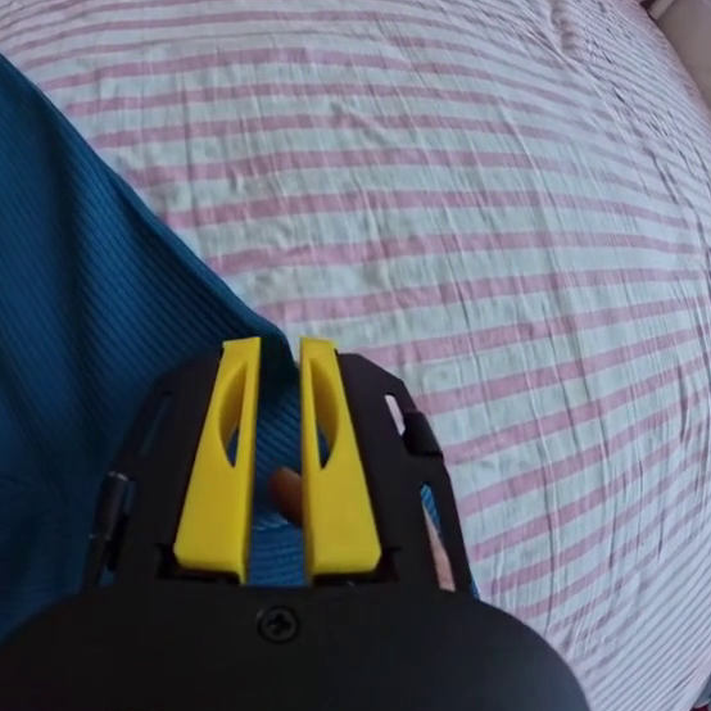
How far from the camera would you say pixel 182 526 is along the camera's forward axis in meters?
0.059

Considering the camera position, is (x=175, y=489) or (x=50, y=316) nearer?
(x=175, y=489)

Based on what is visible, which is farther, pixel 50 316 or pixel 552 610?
pixel 552 610

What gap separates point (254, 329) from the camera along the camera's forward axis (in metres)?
0.164

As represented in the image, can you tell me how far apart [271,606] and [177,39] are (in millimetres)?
321

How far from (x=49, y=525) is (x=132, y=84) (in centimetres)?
27.5

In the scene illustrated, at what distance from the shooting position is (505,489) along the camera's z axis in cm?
21.2

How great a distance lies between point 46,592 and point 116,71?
1.073 feet

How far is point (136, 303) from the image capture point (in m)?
0.150

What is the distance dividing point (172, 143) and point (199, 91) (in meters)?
0.048

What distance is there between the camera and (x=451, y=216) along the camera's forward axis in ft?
0.741

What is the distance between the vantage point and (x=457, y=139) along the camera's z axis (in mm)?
237

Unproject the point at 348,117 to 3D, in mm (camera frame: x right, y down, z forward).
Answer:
(1, -160, 213)

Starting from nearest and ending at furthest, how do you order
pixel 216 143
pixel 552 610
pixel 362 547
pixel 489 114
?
pixel 362 547 → pixel 216 143 → pixel 552 610 → pixel 489 114

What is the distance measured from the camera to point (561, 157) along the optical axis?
0.272m

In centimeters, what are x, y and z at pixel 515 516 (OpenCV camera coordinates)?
(10.6, 10.2, 21.1)

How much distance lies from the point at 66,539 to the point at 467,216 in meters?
0.302

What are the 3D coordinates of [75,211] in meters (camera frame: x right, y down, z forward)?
(-0.142, -0.076, 0.139)

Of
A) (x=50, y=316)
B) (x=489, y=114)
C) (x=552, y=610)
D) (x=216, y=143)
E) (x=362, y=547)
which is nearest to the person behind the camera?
(x=362, y=547)

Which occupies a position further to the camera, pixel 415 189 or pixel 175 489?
pixel 415 189

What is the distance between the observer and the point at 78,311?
5.47 inches

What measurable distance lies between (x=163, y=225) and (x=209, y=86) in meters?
0.113

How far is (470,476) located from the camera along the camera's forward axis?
0.674 ft
